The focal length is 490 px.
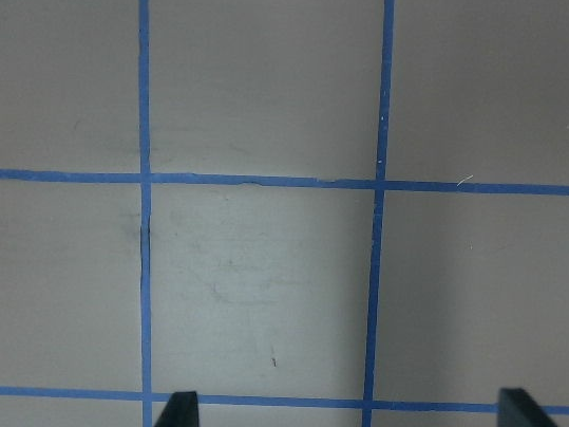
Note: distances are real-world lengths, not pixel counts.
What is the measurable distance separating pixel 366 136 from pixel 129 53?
251mm

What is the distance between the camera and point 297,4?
1.579 ft

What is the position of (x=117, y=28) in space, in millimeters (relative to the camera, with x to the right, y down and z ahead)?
(-164, -183, 494)

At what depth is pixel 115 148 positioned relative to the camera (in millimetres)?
508

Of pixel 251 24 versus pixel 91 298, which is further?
pixel 91 298

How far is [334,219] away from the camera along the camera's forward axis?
0.503 meters

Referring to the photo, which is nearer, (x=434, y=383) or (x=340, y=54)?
(x=340, y=54)

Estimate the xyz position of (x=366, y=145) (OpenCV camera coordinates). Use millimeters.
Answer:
(83, -69, 492)

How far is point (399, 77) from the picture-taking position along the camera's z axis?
0.483 meters

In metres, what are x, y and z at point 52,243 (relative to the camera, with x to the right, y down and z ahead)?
(-0.243, 0.032, 0.522)

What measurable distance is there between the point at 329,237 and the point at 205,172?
144mm

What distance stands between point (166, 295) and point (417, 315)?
0.875 feet

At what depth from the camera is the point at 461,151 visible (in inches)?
19.20

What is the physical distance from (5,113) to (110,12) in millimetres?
148

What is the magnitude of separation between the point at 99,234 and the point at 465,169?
1.255ft

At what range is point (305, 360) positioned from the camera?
52.1 cm

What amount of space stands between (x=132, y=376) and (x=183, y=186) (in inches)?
8.46

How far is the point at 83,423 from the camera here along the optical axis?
0.543m

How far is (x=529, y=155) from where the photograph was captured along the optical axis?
484 mm

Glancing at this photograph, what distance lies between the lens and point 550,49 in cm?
47.2

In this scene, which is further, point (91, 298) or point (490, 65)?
point (91, 298)
